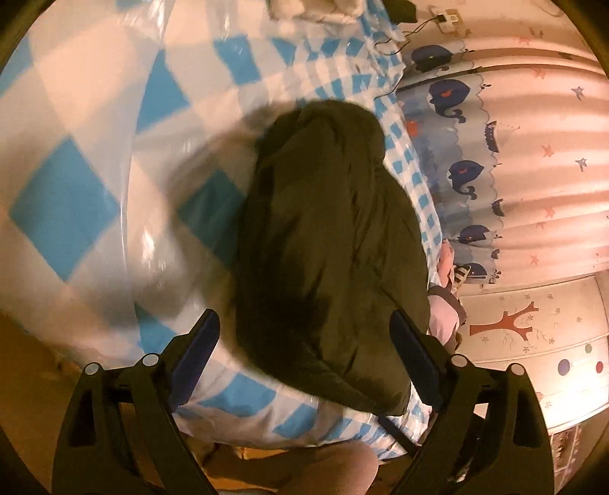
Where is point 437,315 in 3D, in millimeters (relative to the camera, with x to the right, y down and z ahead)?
(545, 270, 812)

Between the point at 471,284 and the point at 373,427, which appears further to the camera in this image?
the point at 471,284

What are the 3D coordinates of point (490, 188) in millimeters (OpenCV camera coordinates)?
(1041, -333, 960)

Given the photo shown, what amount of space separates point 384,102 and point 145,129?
823mm

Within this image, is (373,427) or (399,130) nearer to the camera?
(373,427)

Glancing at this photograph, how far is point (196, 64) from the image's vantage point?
100mm

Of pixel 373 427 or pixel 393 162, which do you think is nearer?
pixel 373 427

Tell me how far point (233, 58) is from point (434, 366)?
216 millimetres

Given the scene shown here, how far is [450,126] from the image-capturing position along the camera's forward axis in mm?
852

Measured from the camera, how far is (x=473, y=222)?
3.629 feet

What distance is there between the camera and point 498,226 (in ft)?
3.367

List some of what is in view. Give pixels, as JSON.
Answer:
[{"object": "dark olive jacket", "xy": [327, 244]}, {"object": "blue-and-white checked bed cover", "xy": [76, 213]}, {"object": "whale-print curtain", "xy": [495, 152]}]

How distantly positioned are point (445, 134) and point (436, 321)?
868 millimetres

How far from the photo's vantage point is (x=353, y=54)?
41.9 cm

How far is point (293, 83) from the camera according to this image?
214 mm

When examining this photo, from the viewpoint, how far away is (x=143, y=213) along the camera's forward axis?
0.307 ft

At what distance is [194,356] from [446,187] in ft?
4.587

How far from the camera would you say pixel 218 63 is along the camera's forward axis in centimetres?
11.6
